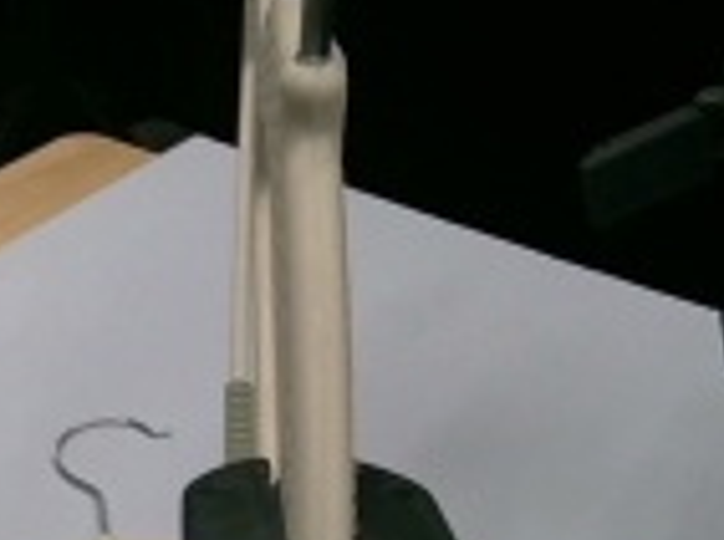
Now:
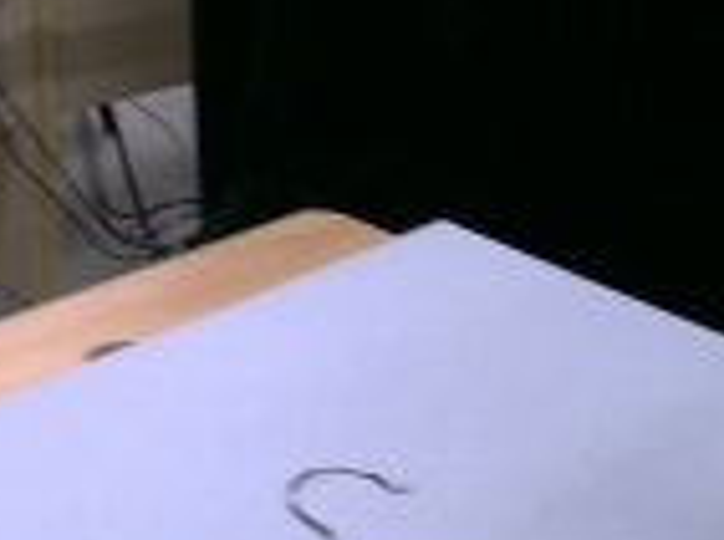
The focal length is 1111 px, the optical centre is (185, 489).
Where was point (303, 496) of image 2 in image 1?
[67, 455]
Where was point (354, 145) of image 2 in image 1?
[127, 36]
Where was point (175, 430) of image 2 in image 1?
out of view
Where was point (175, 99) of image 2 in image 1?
out of view
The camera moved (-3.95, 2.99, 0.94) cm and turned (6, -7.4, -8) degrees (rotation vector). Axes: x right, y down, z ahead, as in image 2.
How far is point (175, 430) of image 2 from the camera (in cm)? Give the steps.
Same point in image 1: out of view, so can't triangulate
Estimated depth ≈ 51.4 cm
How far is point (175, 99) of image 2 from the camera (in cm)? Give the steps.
Same point in image 1: out of view, so can't triangulate
Estimated depth ≈ 206.6 cm
